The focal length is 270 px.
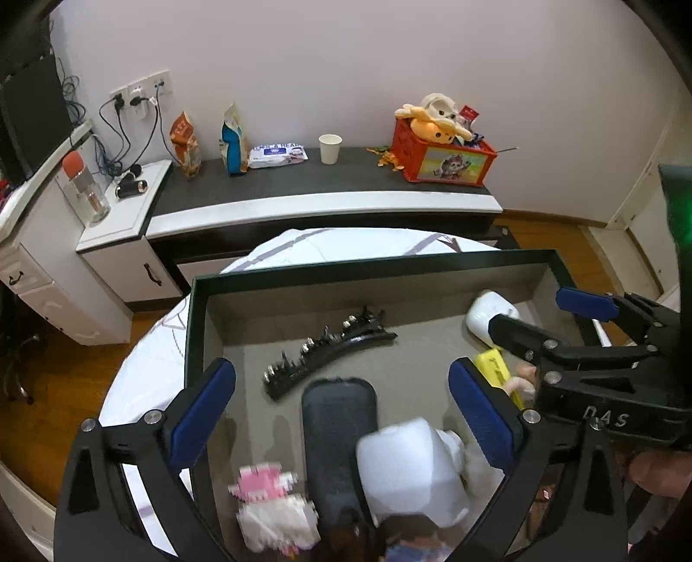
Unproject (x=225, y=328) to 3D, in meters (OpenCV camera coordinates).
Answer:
(-0.077, 0.030, 0.167)

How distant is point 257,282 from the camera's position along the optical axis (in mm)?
148

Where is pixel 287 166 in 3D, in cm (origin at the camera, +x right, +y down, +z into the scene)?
(-17.2, -38.8, 80.6)

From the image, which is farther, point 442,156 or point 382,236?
point 442,156

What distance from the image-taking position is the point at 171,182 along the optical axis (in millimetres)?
740

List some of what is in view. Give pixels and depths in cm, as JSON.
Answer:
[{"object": "dark-rimmed box", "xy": [203, 311], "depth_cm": 13.8}]

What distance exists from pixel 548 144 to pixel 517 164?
25.0 cm

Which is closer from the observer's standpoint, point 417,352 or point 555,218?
point 417,352

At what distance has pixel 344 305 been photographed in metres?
0.18

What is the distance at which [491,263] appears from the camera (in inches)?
6.91

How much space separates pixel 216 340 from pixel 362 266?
0.335 ft

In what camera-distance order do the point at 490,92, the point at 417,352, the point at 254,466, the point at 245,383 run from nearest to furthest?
the point at 254,466, the point at 245,383, the point at 417,352, the point at 490,92

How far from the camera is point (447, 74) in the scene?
0.69 metres

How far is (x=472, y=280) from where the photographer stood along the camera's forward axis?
0.19m

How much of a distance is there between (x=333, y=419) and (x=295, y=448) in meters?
0.03

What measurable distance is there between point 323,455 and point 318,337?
0.246 feet

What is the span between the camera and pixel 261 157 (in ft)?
2.57

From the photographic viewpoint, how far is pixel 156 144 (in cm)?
70.0
